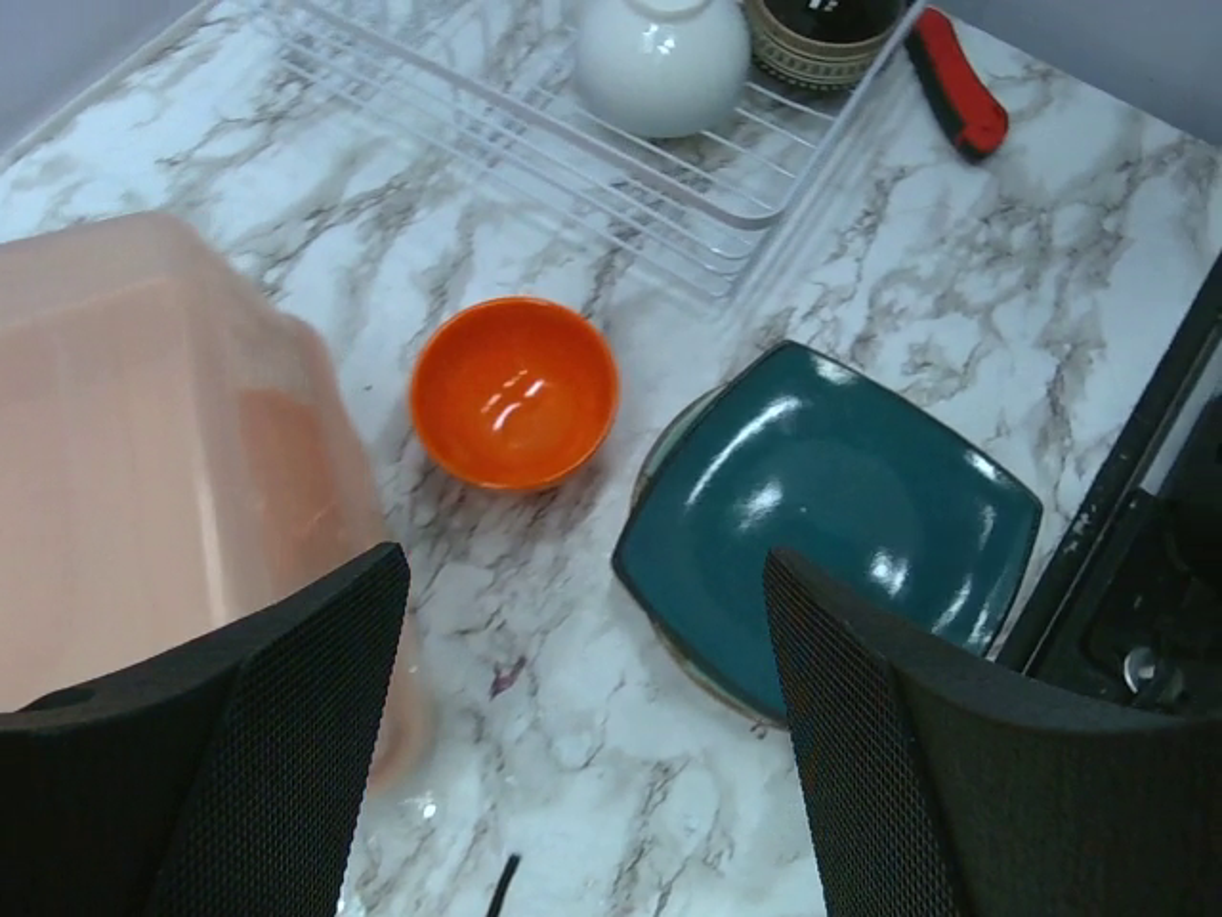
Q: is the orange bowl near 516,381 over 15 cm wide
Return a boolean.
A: False
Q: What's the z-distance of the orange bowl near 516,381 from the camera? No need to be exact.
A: 0.43 m
